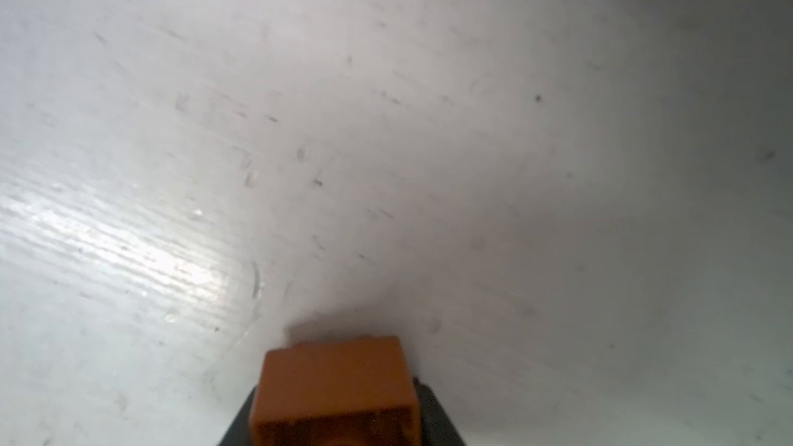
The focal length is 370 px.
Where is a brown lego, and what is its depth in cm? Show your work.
Position in the image: (334, 423)
Opposite edges: (252, 439), (419, 431)
Size in the image = √((419 − 252)² + (439 − 431)²) = 167 px
Physical size ≈ 3.2 cm
Distance from the camera = focal length × physical size / size in the image = 370 × 3.2 / 167 = 7.1 cm
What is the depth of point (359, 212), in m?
0.09
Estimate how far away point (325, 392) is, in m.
0.08
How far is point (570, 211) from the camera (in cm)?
8.7
